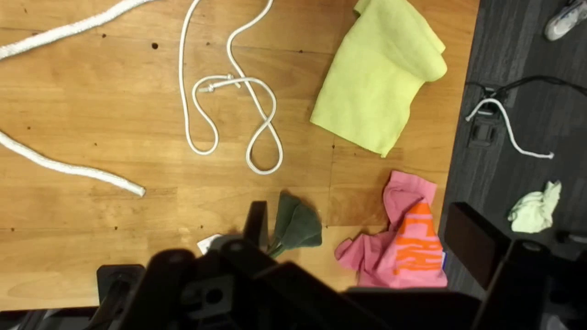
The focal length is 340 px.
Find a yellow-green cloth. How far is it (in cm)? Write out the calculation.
Location: (375, 83)
Endpoints: (337, 51), (418, 90)
Size in the image = √((418 - 337)² + (90 - 51)²) = 90 px
Real size ≈ 15.7 cm
Depth = focal length · real size / size in the image = 340 · 15.7 / 90 = 59.3 cm
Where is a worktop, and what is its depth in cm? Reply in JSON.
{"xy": [87, 110], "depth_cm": 51.1}
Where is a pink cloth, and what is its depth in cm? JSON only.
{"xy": [415, 247], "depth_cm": 58.4}
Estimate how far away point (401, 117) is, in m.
0.58
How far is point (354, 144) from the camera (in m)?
0.59
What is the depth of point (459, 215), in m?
0.15
